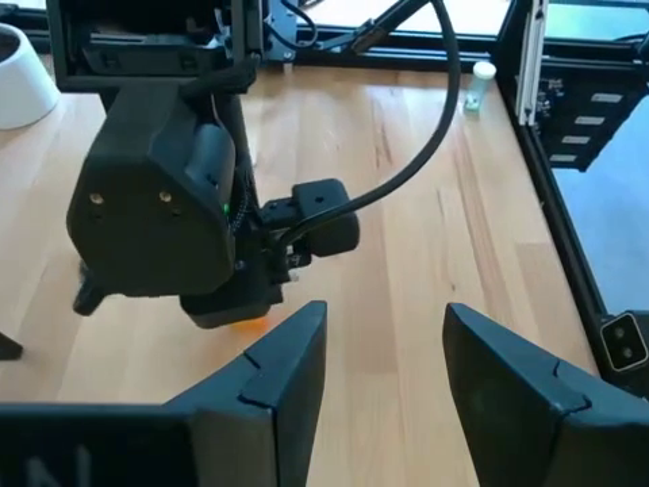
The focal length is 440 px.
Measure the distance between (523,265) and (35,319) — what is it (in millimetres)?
476

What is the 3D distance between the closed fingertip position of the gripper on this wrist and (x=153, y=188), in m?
0.10

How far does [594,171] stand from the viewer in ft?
5.55

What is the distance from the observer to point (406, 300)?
42.5 centimetres

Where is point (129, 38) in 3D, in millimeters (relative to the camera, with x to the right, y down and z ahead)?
(-82, -87, 189)

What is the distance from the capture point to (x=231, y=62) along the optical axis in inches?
7.66

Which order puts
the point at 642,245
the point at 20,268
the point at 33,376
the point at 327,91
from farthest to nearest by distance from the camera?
the point at 642,245, the point at 327,91, the point at 20,268, the point at 33,376

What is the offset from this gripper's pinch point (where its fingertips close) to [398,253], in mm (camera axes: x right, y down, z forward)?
(62, -10, 347)

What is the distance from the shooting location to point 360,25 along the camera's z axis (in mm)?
650

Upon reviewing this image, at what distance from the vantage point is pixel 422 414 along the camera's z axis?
366 mm

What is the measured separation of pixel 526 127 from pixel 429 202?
199mm

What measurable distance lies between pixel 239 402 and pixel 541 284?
1.478 ft

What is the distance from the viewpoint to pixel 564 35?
0.71m

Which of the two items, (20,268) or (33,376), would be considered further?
(20,268)

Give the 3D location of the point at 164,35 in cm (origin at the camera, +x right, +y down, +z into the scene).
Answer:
(-6.9, -9.0, 19.4)

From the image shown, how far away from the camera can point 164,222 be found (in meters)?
0.17

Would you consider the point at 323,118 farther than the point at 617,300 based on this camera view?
No

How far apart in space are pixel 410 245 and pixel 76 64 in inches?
13.56

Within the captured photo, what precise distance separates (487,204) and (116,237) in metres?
0.42

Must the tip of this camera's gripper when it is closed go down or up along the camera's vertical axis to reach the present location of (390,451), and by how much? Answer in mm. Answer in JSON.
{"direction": "down", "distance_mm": 148}

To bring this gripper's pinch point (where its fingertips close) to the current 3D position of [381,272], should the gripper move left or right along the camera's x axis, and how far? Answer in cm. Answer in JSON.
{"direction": "right", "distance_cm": 4.3}

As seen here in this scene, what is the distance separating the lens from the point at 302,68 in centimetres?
62.4

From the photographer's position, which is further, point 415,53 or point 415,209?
point 415,53

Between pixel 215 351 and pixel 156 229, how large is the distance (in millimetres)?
242

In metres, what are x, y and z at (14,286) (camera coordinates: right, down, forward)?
(-0.290, 0.040, 0.422)

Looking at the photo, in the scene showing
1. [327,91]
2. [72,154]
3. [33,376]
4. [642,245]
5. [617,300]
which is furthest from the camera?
[642,245]

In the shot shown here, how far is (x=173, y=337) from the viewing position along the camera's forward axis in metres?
0.40
